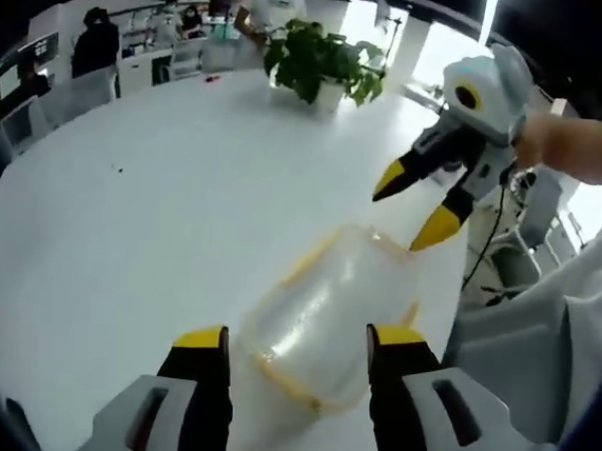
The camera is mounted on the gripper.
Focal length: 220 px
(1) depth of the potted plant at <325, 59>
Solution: Approximately 47.3 cm.
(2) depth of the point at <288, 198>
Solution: Approximately 34.8 cm.
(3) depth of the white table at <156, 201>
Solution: Approximately 28.6 cm.
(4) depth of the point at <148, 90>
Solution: Approximately 62.8 cm.
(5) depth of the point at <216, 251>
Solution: Approximately 26.0 cm.
